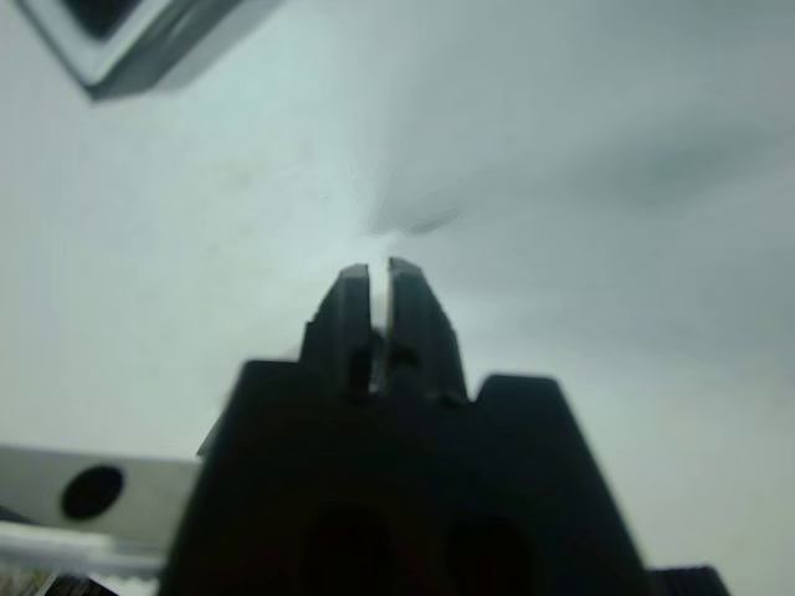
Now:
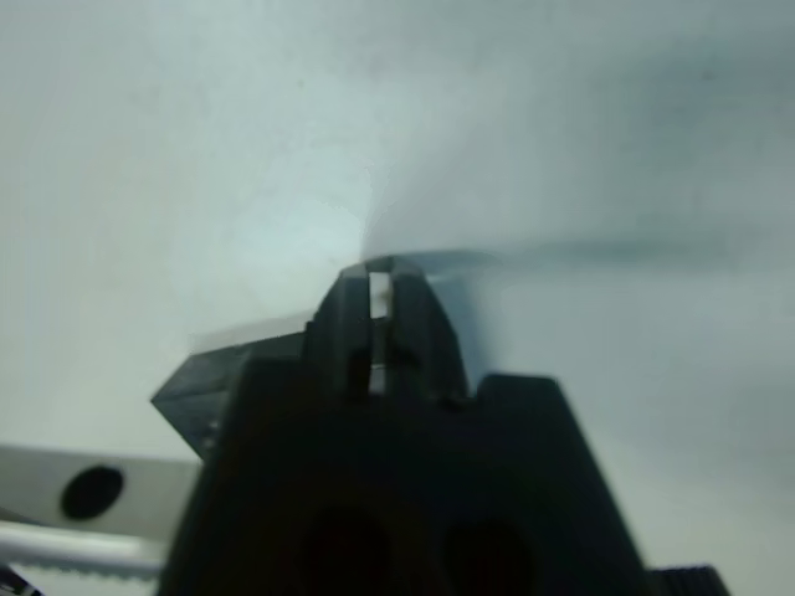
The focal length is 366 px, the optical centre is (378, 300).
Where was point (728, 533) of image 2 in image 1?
[752, 459]
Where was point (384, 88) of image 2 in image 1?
[265, 188]
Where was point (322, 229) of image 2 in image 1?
[271, 293]
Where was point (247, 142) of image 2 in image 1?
[198, 251]
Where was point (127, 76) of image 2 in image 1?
[112, 233]
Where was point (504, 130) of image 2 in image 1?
[355, 188]
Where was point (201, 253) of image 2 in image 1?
[203, 334]
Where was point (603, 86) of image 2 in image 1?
[404, 135]
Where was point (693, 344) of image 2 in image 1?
[594, 297]
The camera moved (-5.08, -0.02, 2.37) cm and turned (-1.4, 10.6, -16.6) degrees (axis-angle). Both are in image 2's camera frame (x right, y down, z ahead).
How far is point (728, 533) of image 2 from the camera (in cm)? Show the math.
Same point in image 1: (752, 459)
Lens distortion: too large to triangulate
Depth by eye ≈ 15.5 cm
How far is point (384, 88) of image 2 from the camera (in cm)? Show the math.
Same point in image 1: (265, 188)
Lens distortion: small
Corrected for the turn = (265, 188) rotated by (1.4, -10.6, 16.6) degrees = (228, 130)
Shift in x = 228 - 384 = -156 px
Pixels from centre = 228 - 378 = -150 px
Depth = (focal length * move right - pixels from centre * move ahead) / shift = (366 * (-5.08) - (-150) * 2.37) / (-156) = (-1859.28 - (-355.5)) / (-156) = -1503.78 / (-156) = 9.6 cm
